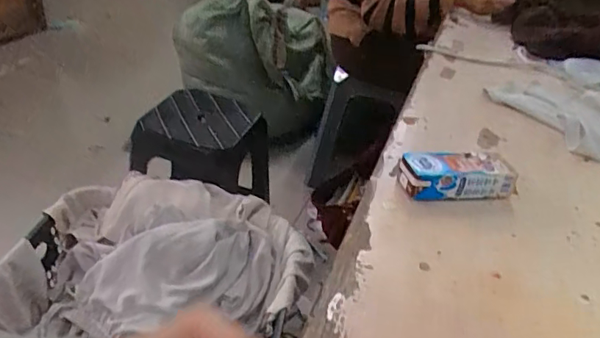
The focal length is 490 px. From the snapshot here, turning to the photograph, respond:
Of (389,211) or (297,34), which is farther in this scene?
(297,34)

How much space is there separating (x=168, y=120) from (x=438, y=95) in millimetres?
694

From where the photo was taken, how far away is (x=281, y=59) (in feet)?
5.98

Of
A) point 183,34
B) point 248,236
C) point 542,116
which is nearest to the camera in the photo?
point 542,116

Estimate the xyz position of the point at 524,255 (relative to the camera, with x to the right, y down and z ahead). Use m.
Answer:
(0.246, 0.094, 0.532)

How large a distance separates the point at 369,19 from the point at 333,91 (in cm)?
40.4

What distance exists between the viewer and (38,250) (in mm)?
1015

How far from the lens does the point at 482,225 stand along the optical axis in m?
0.56

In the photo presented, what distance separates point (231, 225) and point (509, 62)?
65.6cm

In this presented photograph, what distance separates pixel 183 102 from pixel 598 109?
0.91 m

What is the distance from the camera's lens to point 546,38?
101.8 cm

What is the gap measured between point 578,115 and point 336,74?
965mm

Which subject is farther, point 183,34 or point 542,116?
point 183,34

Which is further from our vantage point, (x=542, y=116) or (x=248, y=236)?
(x=248, y=236)

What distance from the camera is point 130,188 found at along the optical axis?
1.13 m

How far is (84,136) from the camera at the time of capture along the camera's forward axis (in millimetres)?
2023

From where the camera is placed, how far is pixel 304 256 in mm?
1048

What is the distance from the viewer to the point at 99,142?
1971mm

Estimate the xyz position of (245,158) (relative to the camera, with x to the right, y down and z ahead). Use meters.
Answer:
(-0.132, -0.026, 1.186)

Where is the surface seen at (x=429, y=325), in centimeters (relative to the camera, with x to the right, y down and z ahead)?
(11.9, 14.5, 44.9)

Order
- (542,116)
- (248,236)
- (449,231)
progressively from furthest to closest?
(248,236), (542,116), (449,231)

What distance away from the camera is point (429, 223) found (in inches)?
22.17

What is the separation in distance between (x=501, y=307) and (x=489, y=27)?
79.9cm
